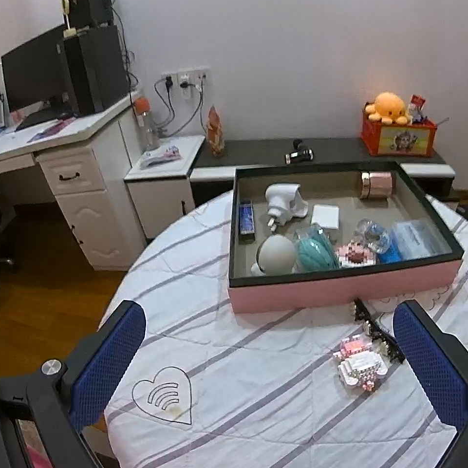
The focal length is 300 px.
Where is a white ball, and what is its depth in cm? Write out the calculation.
Pixel: (277, 252)
Edges: (276, 234), (276, 274)
Span in pixels = 274 - 234 = 40 px
Actual span ~ 4.3 cm
Depth = focal length * actual span / span in pixels = 300 * 4.3 / 40 = 32.2 cm
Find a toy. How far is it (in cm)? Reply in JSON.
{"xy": [388, 109], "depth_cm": 117.3}
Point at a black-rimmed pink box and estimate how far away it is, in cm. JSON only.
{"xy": [328, 184], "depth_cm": 49.9}
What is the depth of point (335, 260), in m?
0.336
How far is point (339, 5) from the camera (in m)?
1.071
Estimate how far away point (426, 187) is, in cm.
120.6
